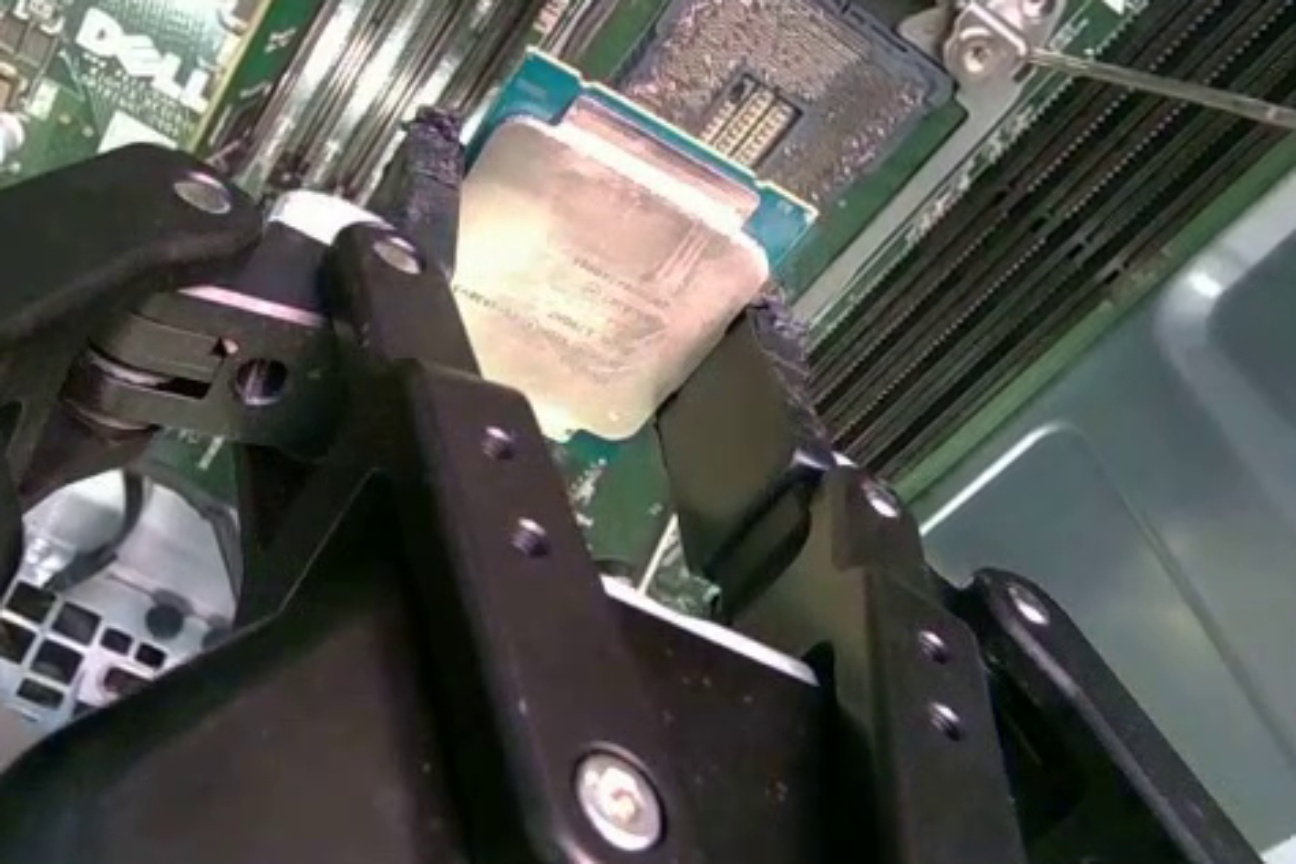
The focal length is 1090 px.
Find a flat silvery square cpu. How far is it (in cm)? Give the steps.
Position in the image: (605, 282)
Edge pixels: (468, 154), (712, 343)
Apparent size = √((712 − 468)² + (343 − 154)²) = 309 px
Real size ≈ 4.3 cm
Distance from the camera = focal length × real size ÷ apparent size = 1090 × 4.3 ÷ 309 = 15.2 cm
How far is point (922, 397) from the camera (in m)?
0.231
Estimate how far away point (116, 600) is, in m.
0.297
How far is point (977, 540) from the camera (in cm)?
22.9
